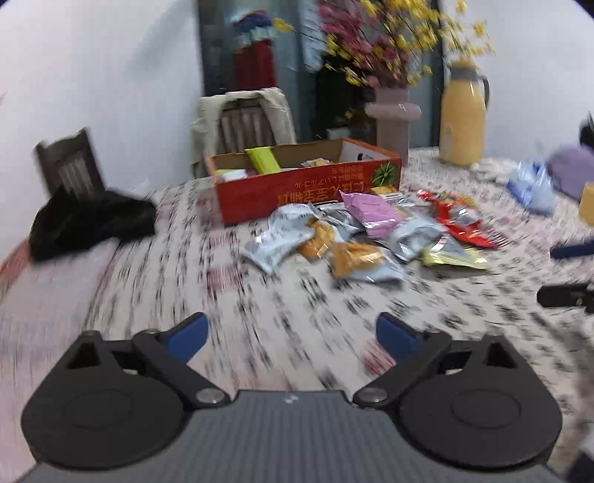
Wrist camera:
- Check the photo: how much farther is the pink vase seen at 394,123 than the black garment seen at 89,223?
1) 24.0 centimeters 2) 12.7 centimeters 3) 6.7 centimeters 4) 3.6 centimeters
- 1) 24.0 centimeters
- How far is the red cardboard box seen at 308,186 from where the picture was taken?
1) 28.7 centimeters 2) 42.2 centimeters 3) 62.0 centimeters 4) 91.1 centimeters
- 2) 42.2 centimeters
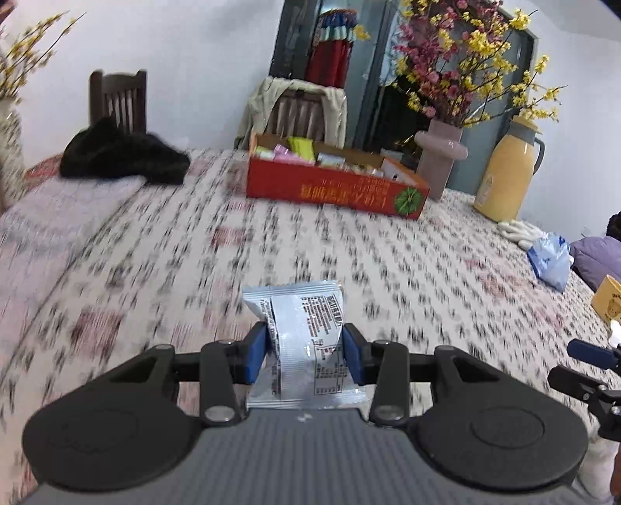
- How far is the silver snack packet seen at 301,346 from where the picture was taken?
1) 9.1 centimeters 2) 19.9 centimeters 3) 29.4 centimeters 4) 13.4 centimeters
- 4) 13.4 centimeters
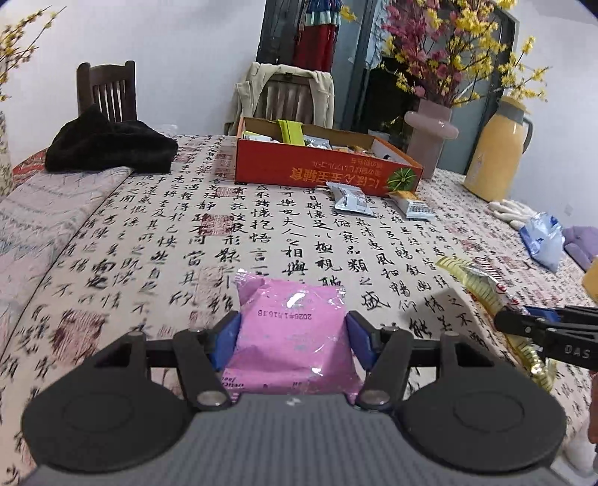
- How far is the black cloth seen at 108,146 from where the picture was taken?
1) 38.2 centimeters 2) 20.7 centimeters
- 1) 38.2 centimeters
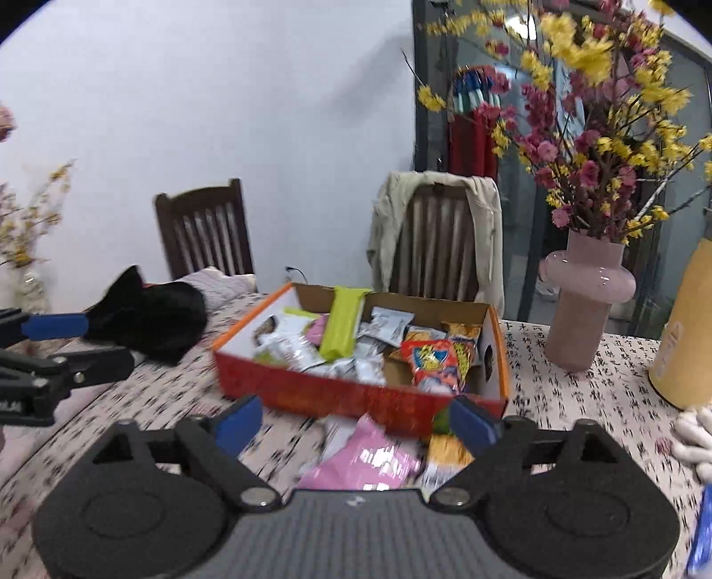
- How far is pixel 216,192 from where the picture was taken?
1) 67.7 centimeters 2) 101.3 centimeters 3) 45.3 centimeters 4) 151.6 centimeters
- 2) 101.3 centimeters
